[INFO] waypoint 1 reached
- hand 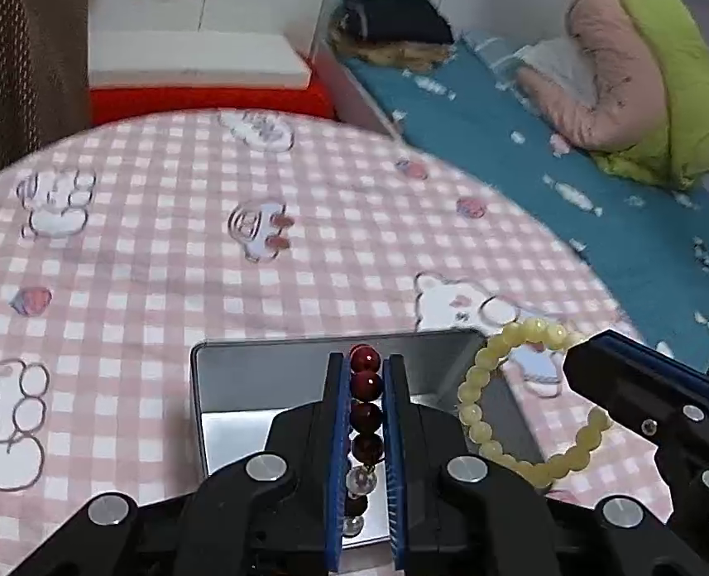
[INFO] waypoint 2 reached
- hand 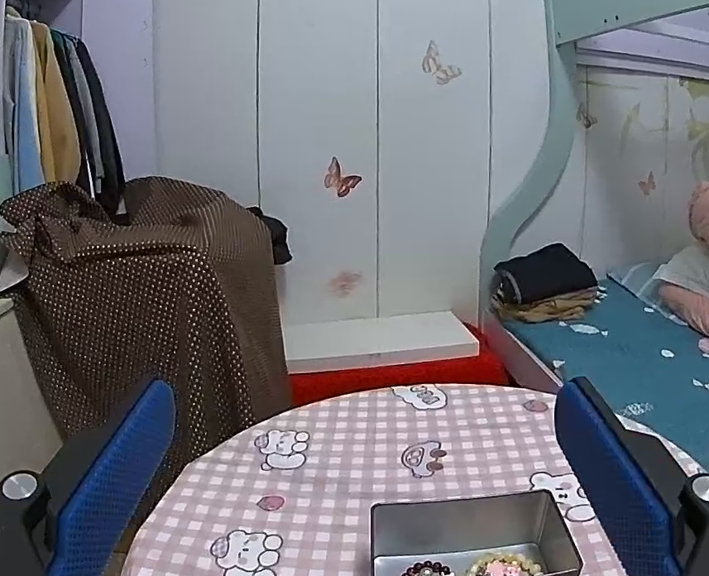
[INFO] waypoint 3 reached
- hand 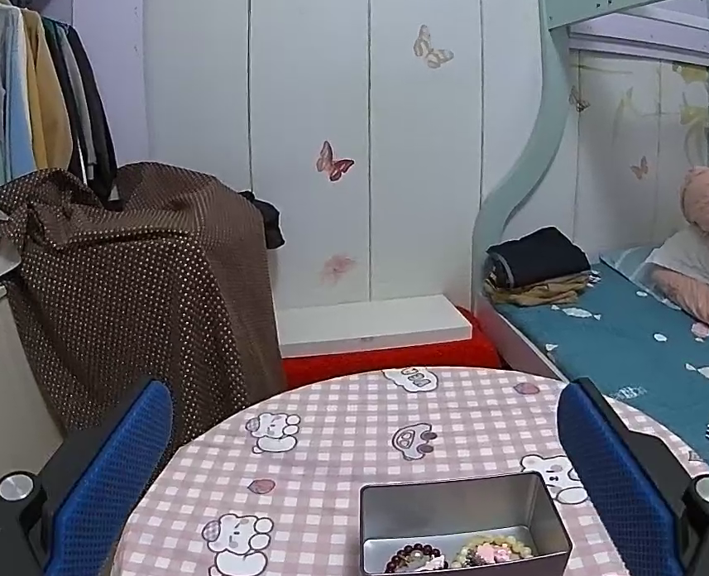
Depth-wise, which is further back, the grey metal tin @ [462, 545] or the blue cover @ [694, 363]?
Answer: The blue cover.
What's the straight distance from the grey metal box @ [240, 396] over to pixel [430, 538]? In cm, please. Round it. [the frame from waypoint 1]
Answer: 19 centimeters.
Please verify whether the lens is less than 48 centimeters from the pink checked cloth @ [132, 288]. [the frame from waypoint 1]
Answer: Yes.
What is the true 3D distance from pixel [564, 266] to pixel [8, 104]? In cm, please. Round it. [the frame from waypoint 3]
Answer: 166 centimeters.
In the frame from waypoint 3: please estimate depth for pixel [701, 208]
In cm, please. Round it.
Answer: 137 centimeters.
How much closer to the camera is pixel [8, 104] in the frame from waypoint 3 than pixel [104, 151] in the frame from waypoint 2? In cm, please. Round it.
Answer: 39 centimeters.
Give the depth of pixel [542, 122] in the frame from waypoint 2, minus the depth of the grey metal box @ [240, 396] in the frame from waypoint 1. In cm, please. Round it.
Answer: 141 centimeters.
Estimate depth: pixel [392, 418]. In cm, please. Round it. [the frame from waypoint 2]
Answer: 61 centimeters.
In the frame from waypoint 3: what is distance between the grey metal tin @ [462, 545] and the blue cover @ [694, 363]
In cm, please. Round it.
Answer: 108 centimeters.
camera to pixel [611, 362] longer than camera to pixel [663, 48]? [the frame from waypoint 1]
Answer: No.
